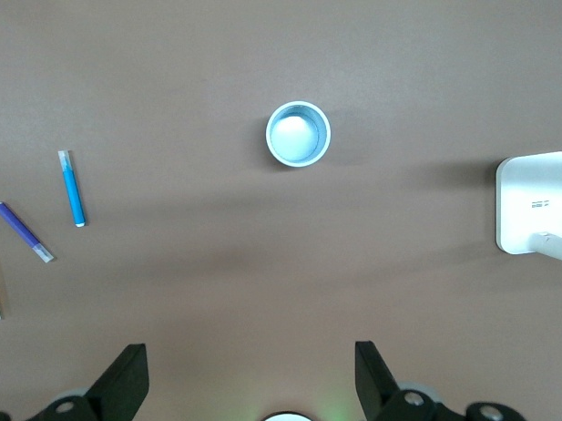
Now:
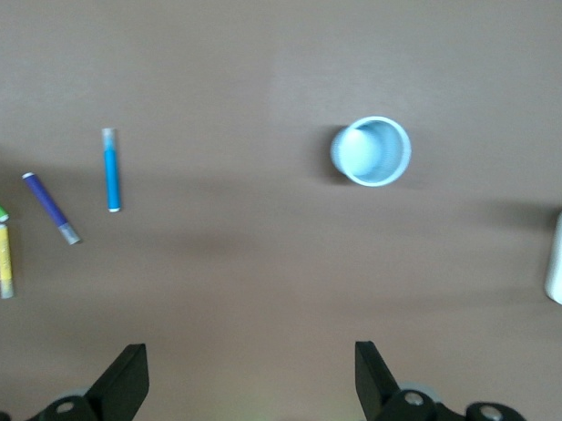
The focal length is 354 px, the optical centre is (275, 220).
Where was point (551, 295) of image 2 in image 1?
[502, 247]
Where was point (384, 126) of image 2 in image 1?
[308, 109]
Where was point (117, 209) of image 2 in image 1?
[83, 223]
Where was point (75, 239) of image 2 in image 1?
[49, 257]
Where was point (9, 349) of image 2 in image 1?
[5, 370]
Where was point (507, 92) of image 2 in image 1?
[423, 61]
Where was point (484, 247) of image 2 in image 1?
[430, 210]
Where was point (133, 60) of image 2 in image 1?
[76, 85]
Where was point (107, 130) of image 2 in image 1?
[63, 152]
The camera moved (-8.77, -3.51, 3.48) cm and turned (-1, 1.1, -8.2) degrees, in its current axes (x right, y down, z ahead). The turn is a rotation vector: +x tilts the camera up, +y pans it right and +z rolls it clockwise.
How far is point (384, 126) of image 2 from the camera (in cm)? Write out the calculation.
Same point in image 1: (308, 109)
Lens distortion: small
Without the rotation = (308, 109) rotated by (1, -1.1, 8.2) degrees = (317, 108)
Shift in x = 317 - 384 = -67 px
Pixels from centre = 317 - 275 = 42 px
Depth = (focal length · move right - pixels from centre · move ahead) / shift = (354 · (-8.77) - 42 · 3.48) / (-67) = (-3104.58 - 146.16) / (-67) = -3250.74 / (-67) = 48.5 cm
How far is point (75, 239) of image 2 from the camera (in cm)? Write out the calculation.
Same point in image 1: (49, 257)
Lens distortion: small
Without the rotation = (49, 257) rotated by (1, -1.1, 8.2) degrees = (37, 218)
Shift in x = 37 - 75 = -38 px
Pixels from centre = 37 - 275 = -238 px
Depth = (focal length · move right - pixels from centre · move ahead) / shift = (354 · (-8.77) - (-238) · 3.48) / (-38) = (-3104.58 - (-828.24)) / (-38) = -2276.34 / (-38) = 59.9 cm
